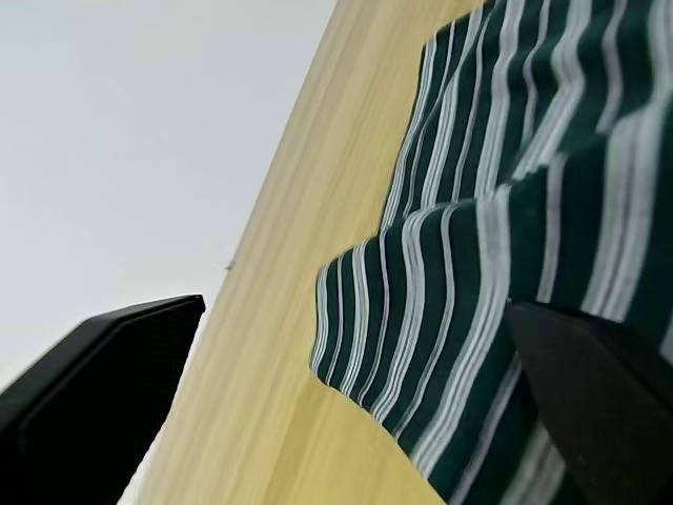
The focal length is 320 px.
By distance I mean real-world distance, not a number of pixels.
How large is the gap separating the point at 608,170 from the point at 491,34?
150mm

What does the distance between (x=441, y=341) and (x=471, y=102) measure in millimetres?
147

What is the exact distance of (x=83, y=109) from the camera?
495mm

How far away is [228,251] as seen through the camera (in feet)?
2.030

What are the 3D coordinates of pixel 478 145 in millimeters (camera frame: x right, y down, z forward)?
(72, -67, 167)

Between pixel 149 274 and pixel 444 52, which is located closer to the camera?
pixel 444 52

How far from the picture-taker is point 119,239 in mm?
542

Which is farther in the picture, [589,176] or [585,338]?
[589,176]

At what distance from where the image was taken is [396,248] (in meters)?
0.172

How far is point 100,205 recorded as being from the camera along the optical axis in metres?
0.524

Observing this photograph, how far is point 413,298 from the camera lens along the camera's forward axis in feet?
0.477

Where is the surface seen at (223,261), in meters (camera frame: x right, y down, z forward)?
(-0.228, -0.023, 0.618)

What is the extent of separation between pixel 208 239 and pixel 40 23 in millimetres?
394

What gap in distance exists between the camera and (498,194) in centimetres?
10.8

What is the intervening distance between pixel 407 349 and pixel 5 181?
0.649 meters

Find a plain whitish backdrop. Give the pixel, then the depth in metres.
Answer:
[127,127], 0.523 metres

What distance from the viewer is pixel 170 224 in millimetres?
569

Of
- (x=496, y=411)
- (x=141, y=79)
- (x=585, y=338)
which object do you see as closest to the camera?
(x=585, y=338)
